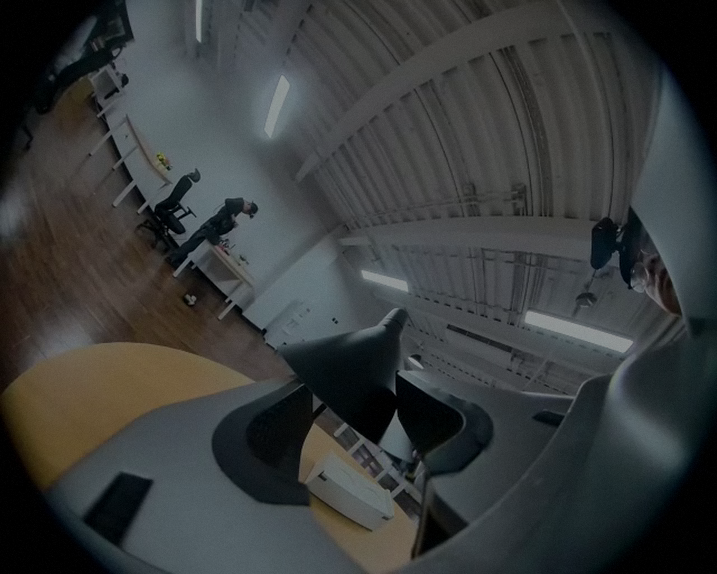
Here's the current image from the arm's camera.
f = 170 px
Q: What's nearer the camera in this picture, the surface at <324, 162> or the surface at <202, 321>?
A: the surface at <202, 321>
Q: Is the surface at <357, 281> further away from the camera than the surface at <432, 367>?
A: no
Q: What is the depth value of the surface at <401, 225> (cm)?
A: 244cm
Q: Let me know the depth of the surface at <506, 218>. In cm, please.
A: 129cm
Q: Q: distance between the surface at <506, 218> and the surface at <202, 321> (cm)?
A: 361cm
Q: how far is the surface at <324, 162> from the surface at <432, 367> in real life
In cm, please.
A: 669cm
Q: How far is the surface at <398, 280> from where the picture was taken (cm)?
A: 269cm
